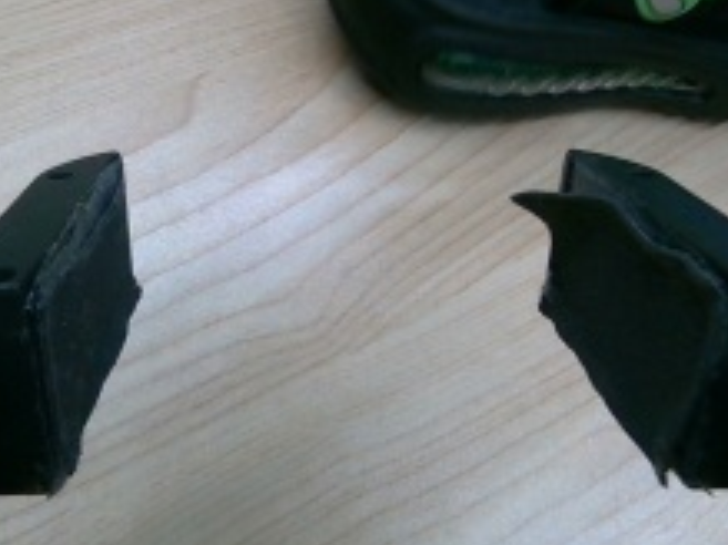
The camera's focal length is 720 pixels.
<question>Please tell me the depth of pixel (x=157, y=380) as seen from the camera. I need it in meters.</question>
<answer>0.153</answer>
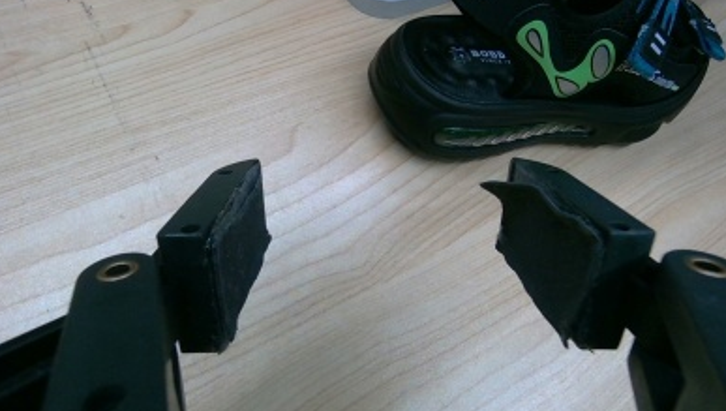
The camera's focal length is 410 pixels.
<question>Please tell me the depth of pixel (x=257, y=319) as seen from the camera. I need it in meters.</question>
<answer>0.149</answer>
